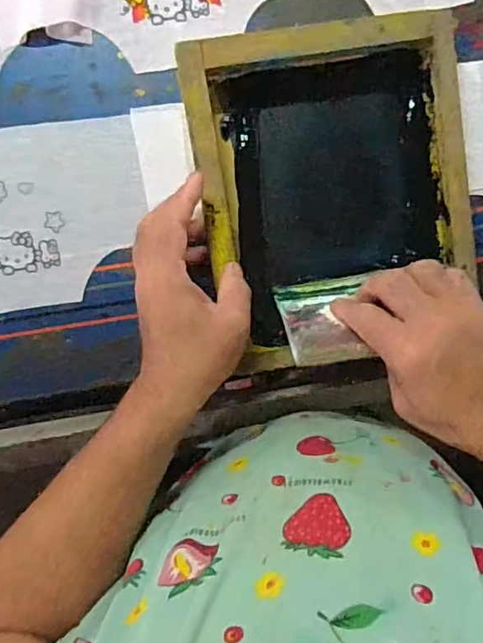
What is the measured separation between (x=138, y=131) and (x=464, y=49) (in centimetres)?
29.7

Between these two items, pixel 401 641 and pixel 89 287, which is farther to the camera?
pixel 89 287

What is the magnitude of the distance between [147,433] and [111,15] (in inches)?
13.57

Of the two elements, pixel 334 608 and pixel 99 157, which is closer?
pixel 334 608

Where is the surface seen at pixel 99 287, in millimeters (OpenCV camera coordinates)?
(-126, -31, 488)

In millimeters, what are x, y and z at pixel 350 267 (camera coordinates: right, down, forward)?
(100, -50, 489)

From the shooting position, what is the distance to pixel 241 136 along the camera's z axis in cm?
47.2

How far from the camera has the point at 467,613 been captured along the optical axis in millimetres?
301

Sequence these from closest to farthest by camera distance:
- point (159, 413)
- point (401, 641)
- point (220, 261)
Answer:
point (401, 641) → point (159, 413) → point (220, 261)

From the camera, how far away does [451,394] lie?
355 millimetres

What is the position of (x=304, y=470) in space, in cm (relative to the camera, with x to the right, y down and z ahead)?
(4.8, 11.3, 40.9)

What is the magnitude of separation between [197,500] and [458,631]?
19.5cm

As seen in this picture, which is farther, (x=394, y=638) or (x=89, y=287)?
(x=89, y=287)

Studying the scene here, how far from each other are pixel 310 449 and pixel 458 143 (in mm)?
284

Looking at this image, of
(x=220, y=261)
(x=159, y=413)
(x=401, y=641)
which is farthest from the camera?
(x=220, y=261)

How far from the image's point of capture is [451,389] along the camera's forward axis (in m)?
0.353

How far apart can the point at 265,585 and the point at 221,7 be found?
0.447m

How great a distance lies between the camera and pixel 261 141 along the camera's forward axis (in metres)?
0.475

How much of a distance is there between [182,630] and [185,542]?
0.227 ft

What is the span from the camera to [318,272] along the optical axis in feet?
1.610

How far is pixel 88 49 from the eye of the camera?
18.09 inches

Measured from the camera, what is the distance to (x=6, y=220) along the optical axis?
1.553ft

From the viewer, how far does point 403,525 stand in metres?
0.359
